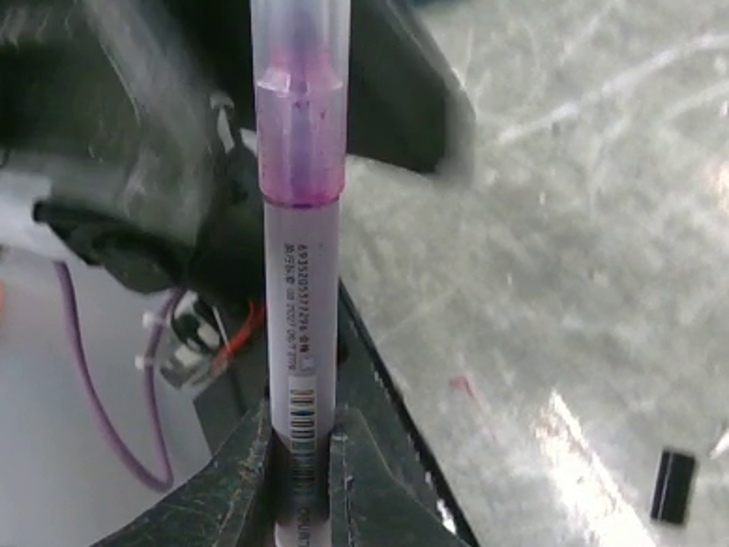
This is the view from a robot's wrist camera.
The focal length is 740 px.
**Question:** The point at (383,47) is less than 300 mm from camera, true?
**Answer:** yes

**Question:** The point at (105,422) is less than 400 mm from camera, true?
**Answer:** no

**Question:** The point at (154,499) is less than 1000 mm from camera, true?
**Answer:** yes

**Question:** The point at (411,396) is less than 620 mm from camera, true?
**Answer:** yes

**Question:** The point at (342,330) is less than 600 mm from camera, true?
**Answer:** yes

**Question:** The point at (701,325) is less than 700 mm from camera, true?
**Answer:** yes

